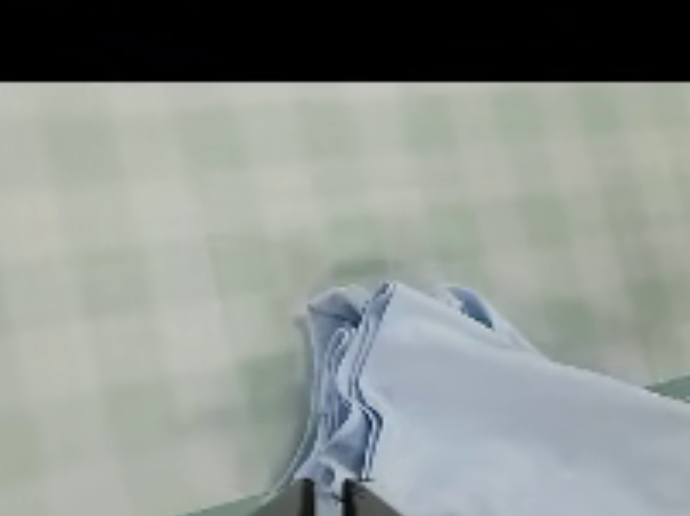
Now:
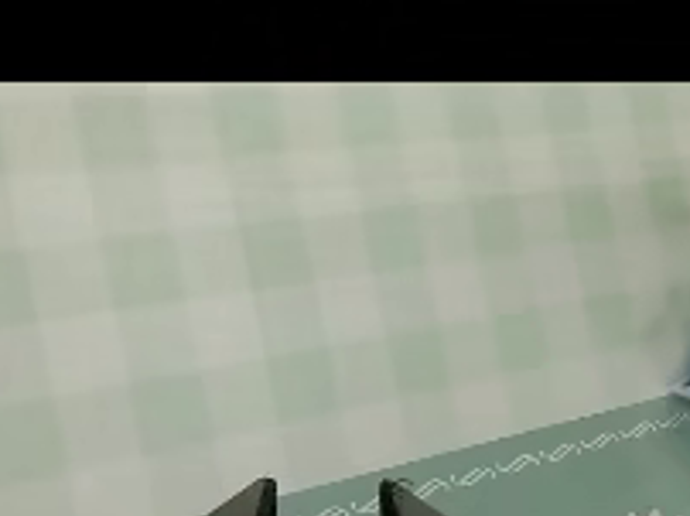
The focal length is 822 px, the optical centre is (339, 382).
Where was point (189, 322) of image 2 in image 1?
[160, 330]
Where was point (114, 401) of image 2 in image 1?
[88, 407]
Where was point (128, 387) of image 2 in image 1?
[101, 394]
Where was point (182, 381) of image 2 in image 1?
[154, 386]
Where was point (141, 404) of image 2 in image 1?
[115, 410]
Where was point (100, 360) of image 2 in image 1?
[74, 368]
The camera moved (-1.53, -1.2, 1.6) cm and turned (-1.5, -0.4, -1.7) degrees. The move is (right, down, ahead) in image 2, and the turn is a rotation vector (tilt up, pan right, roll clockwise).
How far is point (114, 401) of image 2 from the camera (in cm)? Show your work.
Match in image 1: (88, 407)
Lens distortion: small
Corrected for the turn = (88, 407) rotated by (1.5, 0.4, 1.7) degrees = (94, 378)
Disparity in y = 378 - 401 = -23 px
Pixels from centre = 378 - 382 = -4 px
Depth = (focal length · move down - pixels from centre · move ahead) / disparity = (822 · (-1.2) - (-4) · 1.6) / (-23) = (-986.4 - (-6.4)) / (-23) = -980 / (-23) = 42.6 cm
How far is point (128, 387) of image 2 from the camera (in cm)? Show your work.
Match in image 1: (101, 394)
Lens distortion: small
Corrected for the turn = (101, 394) rotated by (1.5, 0.4, 1.7) degrees = (107, 366)
Disparity in x = 107 - 128 = -21 px
Pixels from centre = 107 - 339 = -232 px
Depth = (focal length · move right - pixels from centre · move ahead) / disparity = (822 · (-1.53) - (-232) · 1.6) / (-21) = (-1257.66 - (-371.2)) / (-21) = -886.46 / (-21) = 42.2 cm
